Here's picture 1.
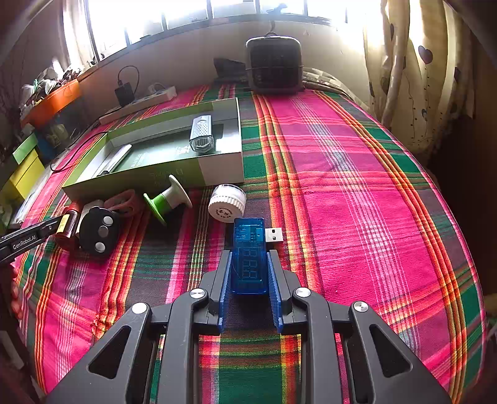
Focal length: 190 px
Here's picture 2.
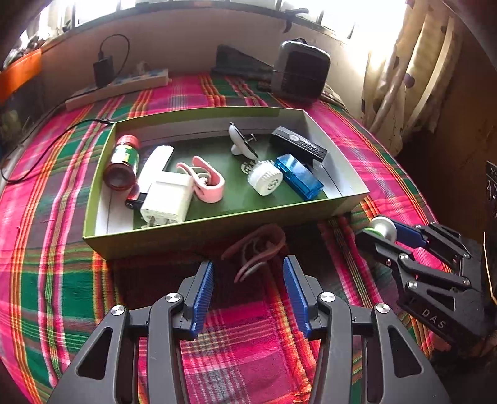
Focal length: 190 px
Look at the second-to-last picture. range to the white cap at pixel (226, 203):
0.136 m
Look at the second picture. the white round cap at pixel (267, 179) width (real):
0.027 m
